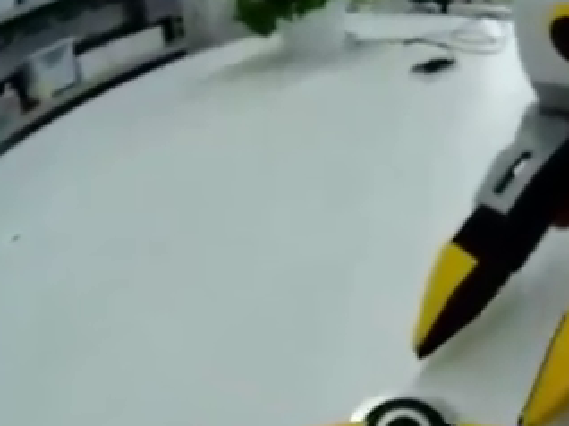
Operator: For the spot at pixel column 253, row 129 and the spot at pixel column 201, row 113, which is farther from the camera?
Robot: spot at pixel column 201, row 113
Operator: How far into the scene is the spot at pixel column 373, row 244, counting from the camera? (Unit: inches) Just the number.
Robot: 8.8
Operator: Which sits closer to the camera, the spot at pixel column 99, row 108 or the spot at pixel column 220, row 140, in this frame?
Robot: spot at pixel column 220, row 140
Operator: the depth at the spot at pixel column 541, row 83? (Unit: inches) Just the number.
Robot: 5.0
